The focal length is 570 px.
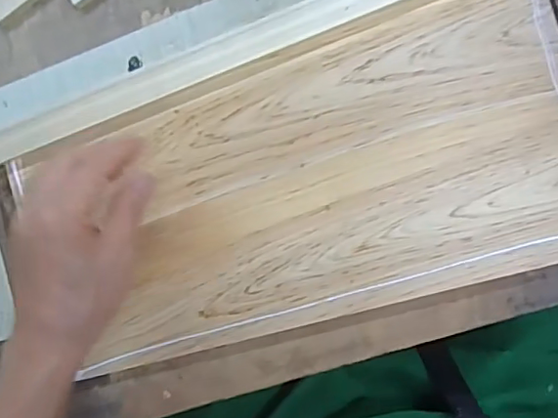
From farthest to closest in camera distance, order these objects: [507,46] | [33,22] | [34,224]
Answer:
1. [33,22]
2. [507,46]
3. [34,224]

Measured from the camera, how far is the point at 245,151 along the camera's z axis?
0.430m

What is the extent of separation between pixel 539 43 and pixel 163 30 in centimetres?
27.8

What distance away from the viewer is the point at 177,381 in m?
0.443

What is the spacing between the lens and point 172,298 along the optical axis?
1.437 feet

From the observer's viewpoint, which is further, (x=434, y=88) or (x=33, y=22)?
(x=33, y=22)

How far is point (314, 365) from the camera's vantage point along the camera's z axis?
424 millimetres

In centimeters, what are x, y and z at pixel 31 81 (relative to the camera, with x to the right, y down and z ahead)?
(-19.2, -10.0, 44.9)

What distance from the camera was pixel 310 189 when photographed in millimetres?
422

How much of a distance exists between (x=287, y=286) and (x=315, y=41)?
0.598 feet

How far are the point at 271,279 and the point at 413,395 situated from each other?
0.581 feet

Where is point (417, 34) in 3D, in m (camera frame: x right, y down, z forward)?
(0.103, -0.129, 0.414)

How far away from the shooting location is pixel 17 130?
448 mm

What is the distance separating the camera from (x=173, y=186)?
0.434 meters

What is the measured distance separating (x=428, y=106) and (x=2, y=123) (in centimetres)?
32.6

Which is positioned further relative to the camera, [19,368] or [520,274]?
[520,274]

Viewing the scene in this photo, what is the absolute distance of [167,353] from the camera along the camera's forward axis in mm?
430

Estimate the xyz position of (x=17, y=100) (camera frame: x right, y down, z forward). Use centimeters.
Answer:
(-20.4, -8.6, 45.1)

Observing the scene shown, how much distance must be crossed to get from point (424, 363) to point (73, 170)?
329 mm

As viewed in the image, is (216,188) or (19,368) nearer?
(19,368)

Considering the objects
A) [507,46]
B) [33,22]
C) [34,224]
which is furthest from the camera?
[33,22]

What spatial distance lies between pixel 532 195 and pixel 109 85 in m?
0.322

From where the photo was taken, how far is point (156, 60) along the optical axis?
43.3 cm
